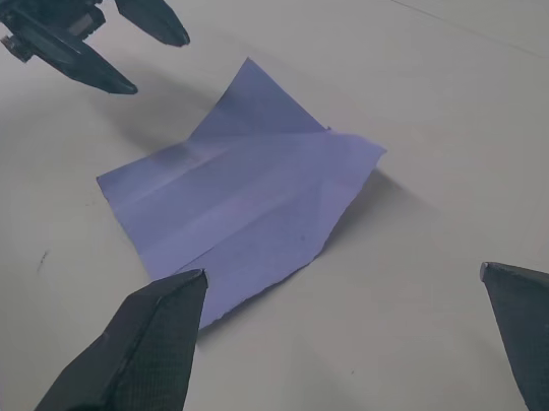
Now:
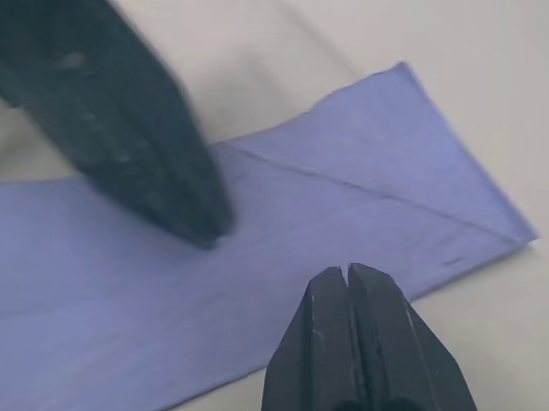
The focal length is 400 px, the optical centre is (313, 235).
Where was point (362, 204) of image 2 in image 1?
[279, 136]
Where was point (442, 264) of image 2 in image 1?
[318, 147]
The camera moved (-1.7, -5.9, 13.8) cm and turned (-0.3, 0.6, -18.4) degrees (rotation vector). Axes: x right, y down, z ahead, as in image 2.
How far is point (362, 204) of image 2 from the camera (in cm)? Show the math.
In image 1: (279, 136)
Lens distortion: small
With the camera's turn undone = (279, 136) rotated by (0.3, -0.6, 18.4) degrees = (308, 127)
Shift in y = 127 - 204 = -77 px
Pixels from centre = 127 - 235 = -108 px
Depth = (focal length * move down - pixels from centre * move ahead) / shift = (400 * (-5.9) - (-108) * 13.8) / (-77) = (-2360 - (-1490.4)) / (-77) = -869.6 / (-77) = 11.3 cm
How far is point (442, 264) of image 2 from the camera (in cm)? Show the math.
In image 1: (318, 147)
Lens distortion: small
With the camera's turn undone = (318, 147) rotated by (0.3, -0.6, 18.4) degrees = (342, 150)
Shift in y = 150 - 264 = -114 px
Pixels from centre = 150 - 235 = -85 px
Depth = (focal length * move down - pixels from centre * move ahead) / shift = (400 * (-5.9) - (-85) * 13.8) / (-114) = (-2360 - (-1173)) / (-114) = -1187 / (-114) = 10.4 cm
